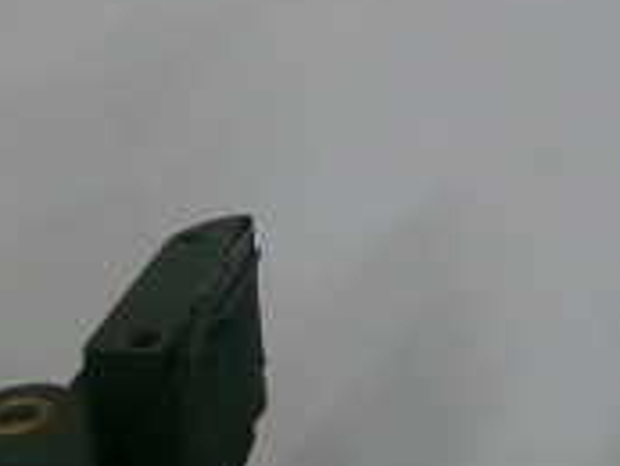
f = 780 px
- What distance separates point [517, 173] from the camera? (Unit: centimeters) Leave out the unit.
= 17.8
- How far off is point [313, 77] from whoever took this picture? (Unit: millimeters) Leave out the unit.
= 187
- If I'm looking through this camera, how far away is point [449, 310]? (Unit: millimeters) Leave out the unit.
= 164
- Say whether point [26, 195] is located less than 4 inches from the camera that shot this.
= no
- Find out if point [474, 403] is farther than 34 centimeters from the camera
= no
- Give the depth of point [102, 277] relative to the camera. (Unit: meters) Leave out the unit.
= 0.166
